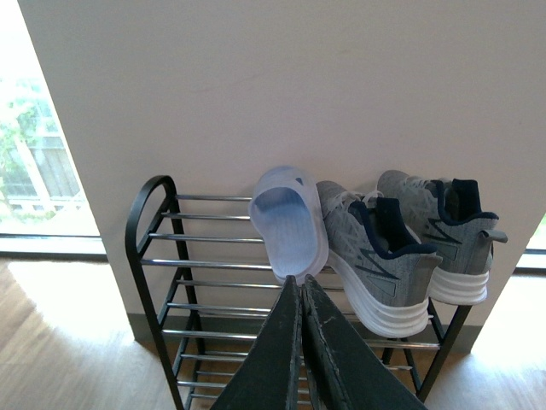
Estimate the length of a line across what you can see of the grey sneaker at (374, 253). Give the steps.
Physical span ~ 9.6 cm
Edges: (339, 274), (410, 233)
Apparent span = sqrt((410 - 339)**2 + (274 - 233)**2) = 82 px
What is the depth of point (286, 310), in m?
0.081
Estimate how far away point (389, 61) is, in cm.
49.5
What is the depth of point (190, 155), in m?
0.590
